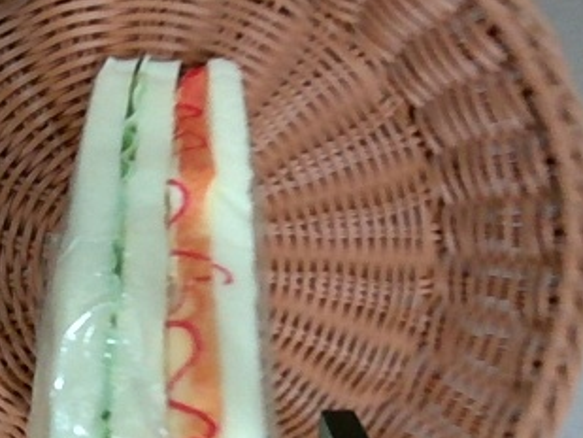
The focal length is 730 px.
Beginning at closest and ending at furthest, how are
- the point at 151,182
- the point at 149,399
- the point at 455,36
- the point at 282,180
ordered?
1. the point at 149,399
2. the point at 151,182
3. the point at 455,36
4. the point at 282,180

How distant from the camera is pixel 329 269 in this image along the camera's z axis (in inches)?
10.98

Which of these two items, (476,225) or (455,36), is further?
(476,225)

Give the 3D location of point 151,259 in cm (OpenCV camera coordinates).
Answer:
(-3.8, 1.1, 19.4)

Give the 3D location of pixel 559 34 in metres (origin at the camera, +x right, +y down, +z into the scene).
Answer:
(0.101, -0.070, 0.288)

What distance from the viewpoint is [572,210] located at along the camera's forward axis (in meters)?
0.25

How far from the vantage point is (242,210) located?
21.3 cm

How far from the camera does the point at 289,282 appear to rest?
27.6 centimetres

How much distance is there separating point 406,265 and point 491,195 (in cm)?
4.2

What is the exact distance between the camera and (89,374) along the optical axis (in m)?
0.17

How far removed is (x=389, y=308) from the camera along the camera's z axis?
0.29 meters

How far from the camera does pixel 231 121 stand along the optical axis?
0.23 meters

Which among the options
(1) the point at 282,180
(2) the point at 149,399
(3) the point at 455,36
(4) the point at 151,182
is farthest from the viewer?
(1) the point at 282,180

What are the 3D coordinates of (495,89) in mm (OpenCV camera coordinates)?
(66, -43, 248)

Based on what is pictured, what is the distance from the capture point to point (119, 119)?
0.730 ft

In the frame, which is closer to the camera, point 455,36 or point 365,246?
point 455,36

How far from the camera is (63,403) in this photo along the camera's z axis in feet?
0.55

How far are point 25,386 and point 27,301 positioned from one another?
3.4 cm

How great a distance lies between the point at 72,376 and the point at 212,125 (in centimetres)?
9.1

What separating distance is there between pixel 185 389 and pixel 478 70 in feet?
0.47

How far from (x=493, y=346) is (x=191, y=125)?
13.5 centimetres

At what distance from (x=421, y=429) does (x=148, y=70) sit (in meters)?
0.17

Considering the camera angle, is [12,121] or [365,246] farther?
[365,246]
